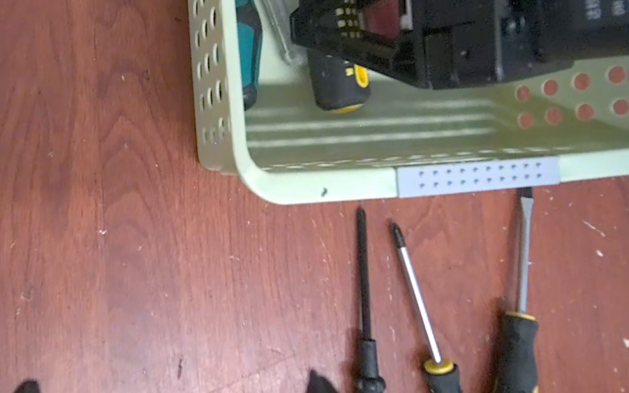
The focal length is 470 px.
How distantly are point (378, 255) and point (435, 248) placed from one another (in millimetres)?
37

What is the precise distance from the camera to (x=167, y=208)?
0.765 feet

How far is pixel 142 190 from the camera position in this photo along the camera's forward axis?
0.226 metres

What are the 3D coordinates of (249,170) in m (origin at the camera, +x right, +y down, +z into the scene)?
(-0.024, -0.008, 0.167)

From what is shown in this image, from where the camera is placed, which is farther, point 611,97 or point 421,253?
point 421,253

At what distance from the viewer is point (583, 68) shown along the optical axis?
0.919 feet

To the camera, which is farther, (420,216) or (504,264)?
(504,264)

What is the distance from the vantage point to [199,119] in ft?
0.738

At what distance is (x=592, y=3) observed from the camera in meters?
0.168

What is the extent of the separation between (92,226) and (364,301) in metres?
0.151

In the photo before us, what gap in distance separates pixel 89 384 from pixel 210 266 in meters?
0.078

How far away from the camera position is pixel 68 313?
21.2cm

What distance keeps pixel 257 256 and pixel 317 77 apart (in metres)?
0.094

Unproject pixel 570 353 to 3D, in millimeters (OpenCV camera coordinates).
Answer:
(145, 84, 356)

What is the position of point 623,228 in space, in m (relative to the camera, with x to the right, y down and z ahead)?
(0.188, 0.014, 0.376)

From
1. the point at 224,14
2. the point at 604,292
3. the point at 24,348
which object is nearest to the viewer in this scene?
the point at 224,14

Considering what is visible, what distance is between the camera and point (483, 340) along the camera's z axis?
0.325 metres

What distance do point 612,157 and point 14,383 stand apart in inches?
11.04

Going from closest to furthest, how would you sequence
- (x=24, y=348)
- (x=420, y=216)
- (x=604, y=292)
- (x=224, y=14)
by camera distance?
1. (x=224, y=14)
2. (x=24, y=348)
3. (x=420, y=216)
4. (x=604, y=292)

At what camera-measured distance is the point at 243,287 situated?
10.00 inches

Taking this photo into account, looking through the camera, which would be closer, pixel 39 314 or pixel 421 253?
pixel 39 314

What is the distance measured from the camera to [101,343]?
0.220 metres

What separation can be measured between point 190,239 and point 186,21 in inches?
4.24
